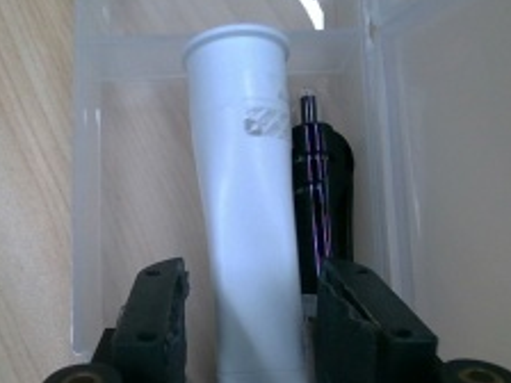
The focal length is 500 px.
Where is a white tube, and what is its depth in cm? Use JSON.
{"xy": [238, 53], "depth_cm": 11.0}
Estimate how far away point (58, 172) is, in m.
0.14
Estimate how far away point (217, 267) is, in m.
0.09
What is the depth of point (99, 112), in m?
0.14
